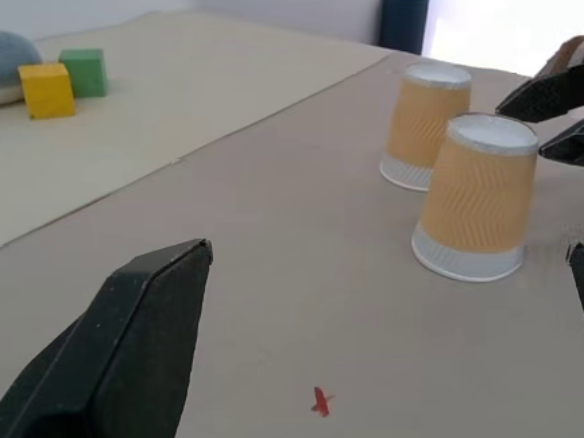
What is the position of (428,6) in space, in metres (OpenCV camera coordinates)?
(0.342, -0.536, 1.309)

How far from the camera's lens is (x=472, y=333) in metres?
0.271

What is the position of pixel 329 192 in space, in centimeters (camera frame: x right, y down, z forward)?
(2.9, -2.0, 40.3)

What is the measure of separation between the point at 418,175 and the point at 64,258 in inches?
10.03

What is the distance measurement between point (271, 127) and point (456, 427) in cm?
35.3

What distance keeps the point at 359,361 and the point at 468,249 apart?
0.346 ft

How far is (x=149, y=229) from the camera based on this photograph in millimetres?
351

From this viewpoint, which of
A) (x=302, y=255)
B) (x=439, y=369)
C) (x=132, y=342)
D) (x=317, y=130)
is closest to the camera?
(x=132, y=342)

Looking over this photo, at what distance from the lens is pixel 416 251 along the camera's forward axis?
1.102ft

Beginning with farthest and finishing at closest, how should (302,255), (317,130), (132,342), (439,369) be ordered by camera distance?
(317,130) > (302,255) > (439,369) > (132,342)

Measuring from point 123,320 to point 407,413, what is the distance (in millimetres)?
186

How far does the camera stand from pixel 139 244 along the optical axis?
33.8 centimetres

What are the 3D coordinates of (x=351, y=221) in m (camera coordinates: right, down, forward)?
(0.041, 0.002, 0.367)

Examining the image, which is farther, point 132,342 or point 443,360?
point 443,360

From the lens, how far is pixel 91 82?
22.38 inches

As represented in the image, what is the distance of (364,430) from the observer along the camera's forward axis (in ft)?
0.720

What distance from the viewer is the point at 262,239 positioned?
1.130 feet

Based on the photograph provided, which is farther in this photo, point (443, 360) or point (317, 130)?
point (317, 130)

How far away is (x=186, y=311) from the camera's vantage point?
0.301 feet

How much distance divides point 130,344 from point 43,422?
1.3 centimetres

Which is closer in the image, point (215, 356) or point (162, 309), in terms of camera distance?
point (162, 309)

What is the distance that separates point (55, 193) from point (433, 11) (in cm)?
116.2

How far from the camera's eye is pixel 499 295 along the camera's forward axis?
0.298 metres
